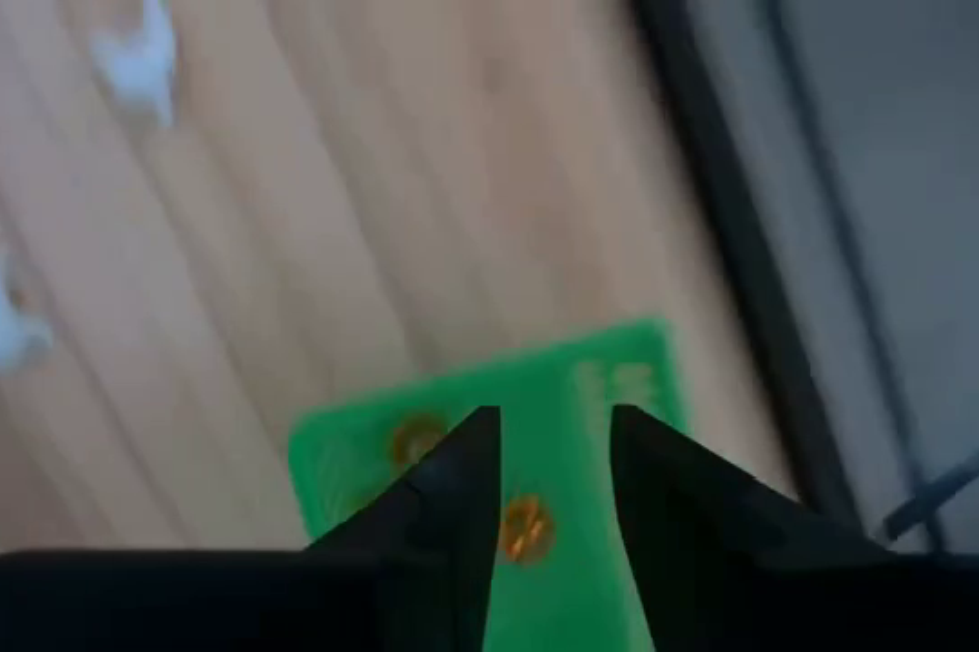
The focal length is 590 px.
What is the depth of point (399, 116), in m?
0.208
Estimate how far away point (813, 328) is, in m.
0.257
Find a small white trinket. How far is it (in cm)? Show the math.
Location: (135, 57)
Edge pixels: (96, 63), (174, 63)
Size in the image = 174 − 96 = 78 px
Physical size ≈ 2.3 cm
Distance from the camera = focal length × physical size ÷ size in the image = 590 × 2.3 ÷ 78 = 17.4 cm
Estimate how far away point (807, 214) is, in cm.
27.4
